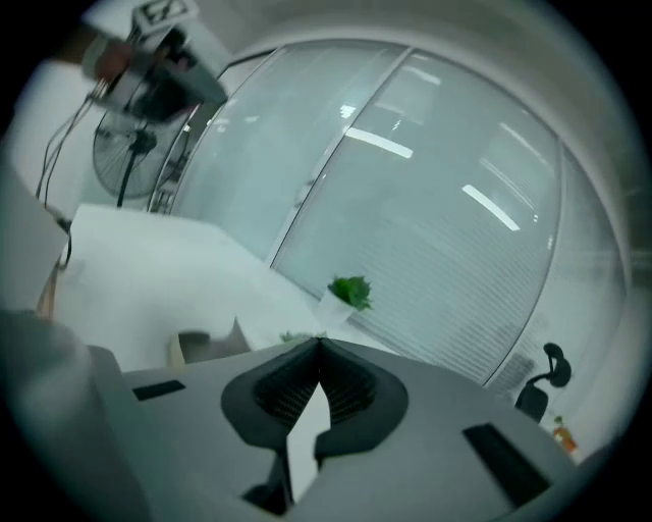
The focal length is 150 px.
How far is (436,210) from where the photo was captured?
1.442 ft

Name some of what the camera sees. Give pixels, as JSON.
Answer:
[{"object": "case", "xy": [203, 345]}]

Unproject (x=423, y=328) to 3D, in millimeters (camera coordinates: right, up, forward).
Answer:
(338, -242, 458)

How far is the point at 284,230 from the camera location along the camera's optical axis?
58.9 cm

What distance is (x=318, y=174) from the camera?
54.7cm

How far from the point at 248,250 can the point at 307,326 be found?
0.47 m

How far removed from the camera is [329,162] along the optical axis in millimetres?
537

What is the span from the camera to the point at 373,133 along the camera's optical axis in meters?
0.48

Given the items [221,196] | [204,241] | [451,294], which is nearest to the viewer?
[451,294]

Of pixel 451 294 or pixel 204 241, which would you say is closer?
pixel 451 294

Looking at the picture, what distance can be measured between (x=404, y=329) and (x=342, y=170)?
0.62 metres

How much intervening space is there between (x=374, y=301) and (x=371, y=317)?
0.06 m

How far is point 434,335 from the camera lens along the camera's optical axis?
445mm

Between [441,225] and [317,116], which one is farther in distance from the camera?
[317,116]

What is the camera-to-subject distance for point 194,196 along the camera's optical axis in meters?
0.81

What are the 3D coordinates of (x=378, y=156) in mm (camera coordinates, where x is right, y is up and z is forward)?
(191, 376, 486)

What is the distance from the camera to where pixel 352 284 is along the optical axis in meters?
0.40

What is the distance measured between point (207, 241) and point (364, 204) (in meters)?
0.61
